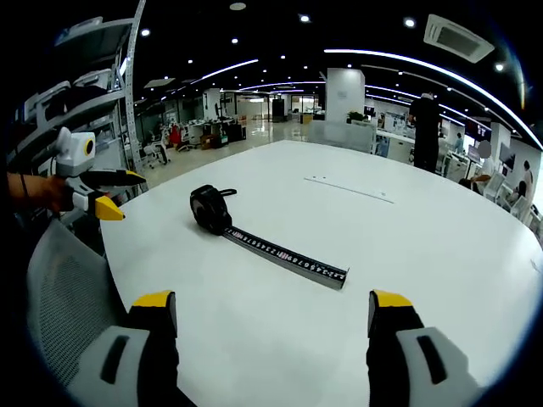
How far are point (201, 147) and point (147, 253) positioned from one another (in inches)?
192.07

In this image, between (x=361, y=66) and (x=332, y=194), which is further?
(x=361, y=66)

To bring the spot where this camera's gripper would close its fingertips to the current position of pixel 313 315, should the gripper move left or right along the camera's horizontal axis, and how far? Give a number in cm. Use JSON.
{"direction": "right", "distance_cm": 4.4}

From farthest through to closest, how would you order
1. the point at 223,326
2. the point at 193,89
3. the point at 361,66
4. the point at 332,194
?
1. the point at 193,89
2. the point at 361,66
3. the point at 332,194
4. the point at 223,326

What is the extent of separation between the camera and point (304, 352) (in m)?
0.151

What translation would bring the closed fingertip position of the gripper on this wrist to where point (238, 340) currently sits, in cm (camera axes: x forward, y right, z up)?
(3.9, -4.6, -9.0)

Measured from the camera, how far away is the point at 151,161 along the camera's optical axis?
353.7cm

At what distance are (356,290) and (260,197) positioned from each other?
1.045 feet

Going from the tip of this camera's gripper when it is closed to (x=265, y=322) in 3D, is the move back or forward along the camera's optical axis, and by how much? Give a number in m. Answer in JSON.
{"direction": "forward", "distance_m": 0.062}

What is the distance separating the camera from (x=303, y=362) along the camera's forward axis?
14.0 cm

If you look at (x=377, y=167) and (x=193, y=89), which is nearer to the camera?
(x=377, y=167)

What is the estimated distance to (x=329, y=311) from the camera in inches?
7.71

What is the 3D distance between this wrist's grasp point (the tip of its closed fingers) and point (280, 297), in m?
0.110

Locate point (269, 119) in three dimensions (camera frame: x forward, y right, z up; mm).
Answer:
(5060, -164, 2801)

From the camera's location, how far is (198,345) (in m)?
0.152

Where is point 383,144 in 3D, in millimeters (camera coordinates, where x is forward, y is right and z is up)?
(2765, 2050, 1223)

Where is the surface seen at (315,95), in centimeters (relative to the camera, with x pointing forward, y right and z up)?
(485.5, 130.7, 369.4)

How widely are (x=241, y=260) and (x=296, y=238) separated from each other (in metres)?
0.107

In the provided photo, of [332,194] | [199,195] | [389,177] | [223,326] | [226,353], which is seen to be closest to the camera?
[226,353]

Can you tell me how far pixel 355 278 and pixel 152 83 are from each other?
598.2 centimetres

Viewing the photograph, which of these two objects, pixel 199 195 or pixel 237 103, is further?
pixel 237 103

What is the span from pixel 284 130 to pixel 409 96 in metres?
4.722

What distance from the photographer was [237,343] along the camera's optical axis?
16.1 centimetres

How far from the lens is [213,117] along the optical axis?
496.7 centimetres

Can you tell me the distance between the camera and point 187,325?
17.4cm

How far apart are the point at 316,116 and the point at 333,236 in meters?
5.639

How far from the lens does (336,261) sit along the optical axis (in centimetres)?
26.9
